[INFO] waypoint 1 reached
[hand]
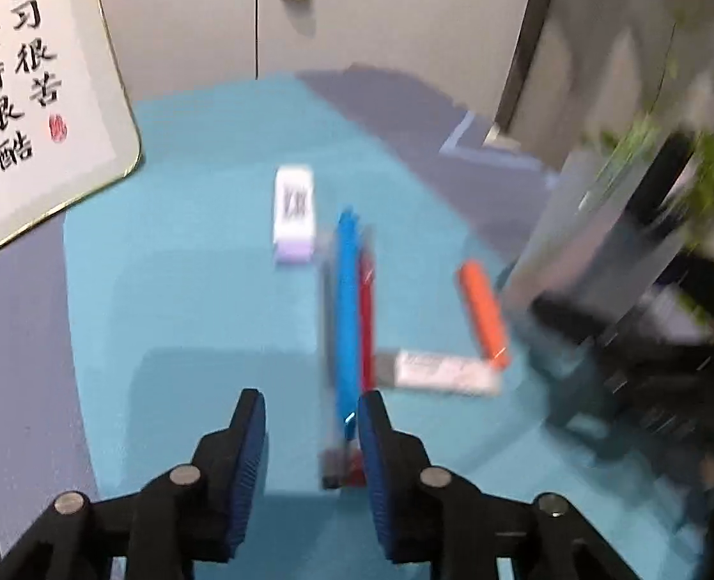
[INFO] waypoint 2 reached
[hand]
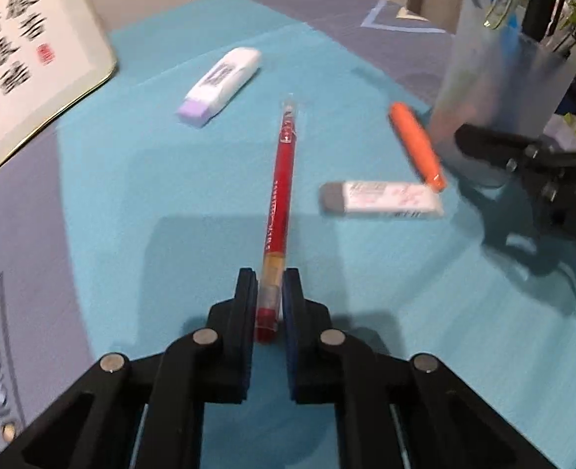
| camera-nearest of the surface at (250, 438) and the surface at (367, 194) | The surface at (250, 438) |
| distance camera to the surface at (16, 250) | 136mm |
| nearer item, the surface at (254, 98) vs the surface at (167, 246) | The surface at (167, 246) |
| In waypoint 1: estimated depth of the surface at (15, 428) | 123mm |
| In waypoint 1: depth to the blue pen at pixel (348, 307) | 185mm |
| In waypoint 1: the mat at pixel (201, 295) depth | 192mm |
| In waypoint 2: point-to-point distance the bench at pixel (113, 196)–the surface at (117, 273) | 50mm |
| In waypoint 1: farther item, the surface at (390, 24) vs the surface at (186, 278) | The surface at (390, 24) |
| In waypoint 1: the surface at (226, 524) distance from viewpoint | 63mm |
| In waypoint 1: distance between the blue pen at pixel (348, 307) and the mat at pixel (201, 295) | 76mm |
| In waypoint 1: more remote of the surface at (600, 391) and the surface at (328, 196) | The surface at (328, 196) |
